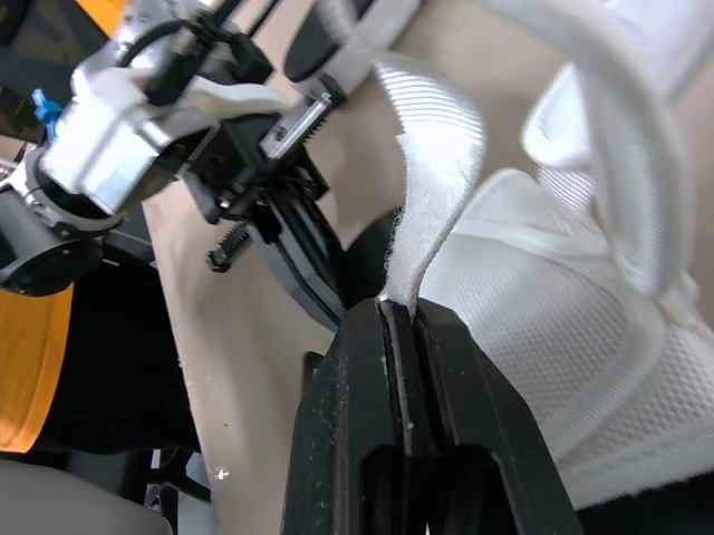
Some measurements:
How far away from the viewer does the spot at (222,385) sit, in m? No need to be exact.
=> 0.28 metres
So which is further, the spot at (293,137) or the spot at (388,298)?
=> The spot at (293,137)
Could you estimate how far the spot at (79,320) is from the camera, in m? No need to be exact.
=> 0.57 metres
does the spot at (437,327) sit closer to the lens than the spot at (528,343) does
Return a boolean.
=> True
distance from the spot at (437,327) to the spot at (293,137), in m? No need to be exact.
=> 0.13 metres
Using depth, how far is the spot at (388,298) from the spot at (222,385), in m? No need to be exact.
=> 0.22 metres
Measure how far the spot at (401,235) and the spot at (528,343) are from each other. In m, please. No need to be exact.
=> 0.04 metres
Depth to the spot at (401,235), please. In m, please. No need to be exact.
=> 0.09 metres
